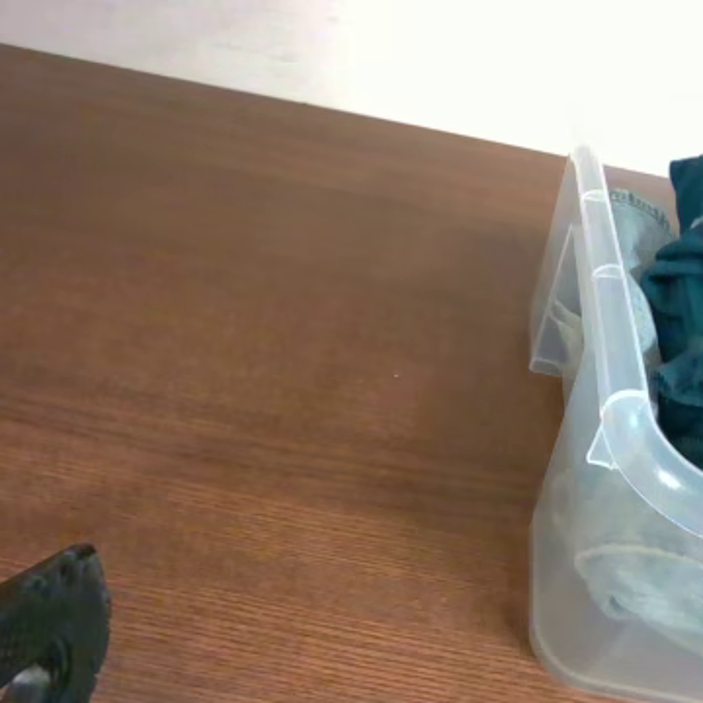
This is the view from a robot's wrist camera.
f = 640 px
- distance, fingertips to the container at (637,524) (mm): 79
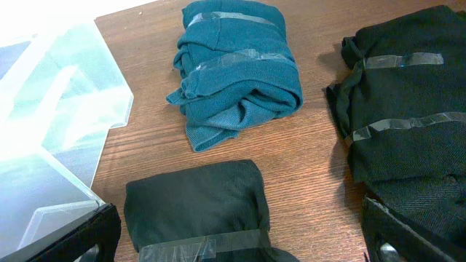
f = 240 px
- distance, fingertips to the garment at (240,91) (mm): 147
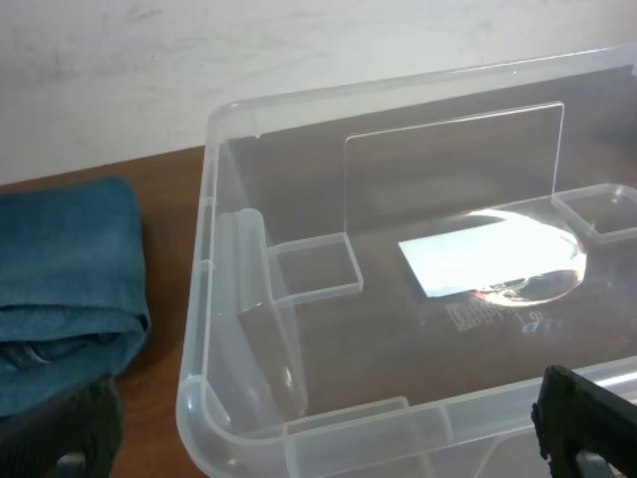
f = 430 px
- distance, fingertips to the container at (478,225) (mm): 333
